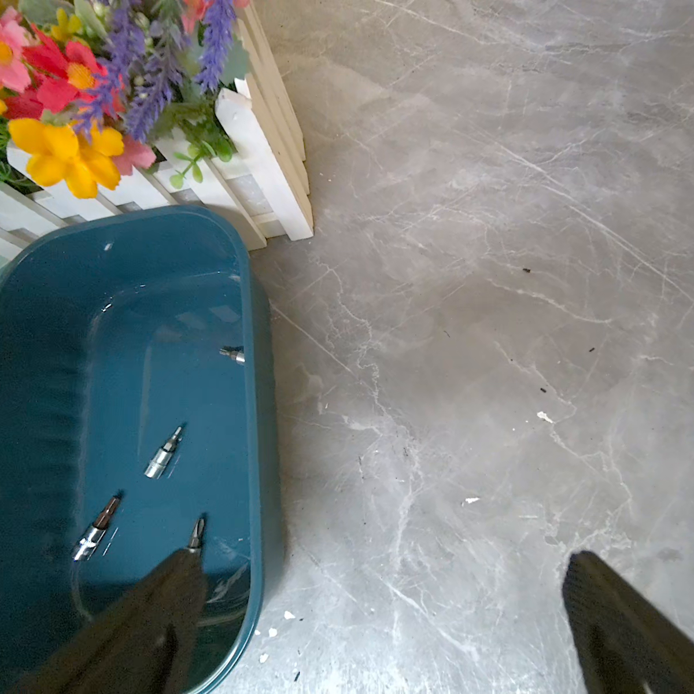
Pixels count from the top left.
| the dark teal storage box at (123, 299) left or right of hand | left |
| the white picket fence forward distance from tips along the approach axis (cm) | 20 |
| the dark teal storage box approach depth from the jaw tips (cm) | 22 |
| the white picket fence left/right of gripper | left |
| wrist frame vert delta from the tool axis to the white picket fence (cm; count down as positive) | -6 |
